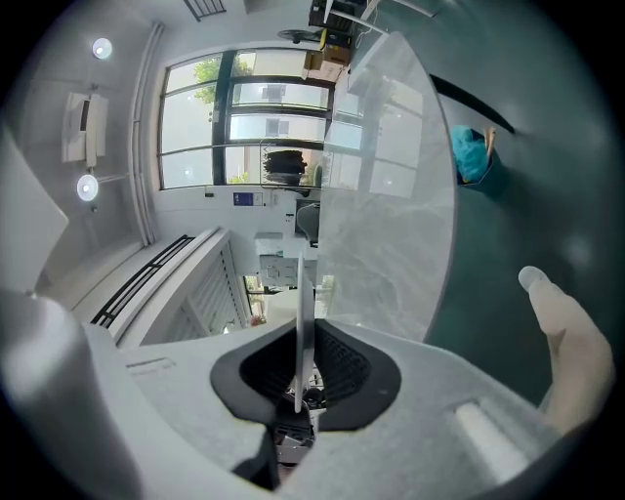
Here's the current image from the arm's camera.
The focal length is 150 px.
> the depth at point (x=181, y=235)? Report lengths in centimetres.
321 cm
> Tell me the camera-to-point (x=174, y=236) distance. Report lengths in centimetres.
319 cm
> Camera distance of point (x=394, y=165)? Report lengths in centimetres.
21 cm
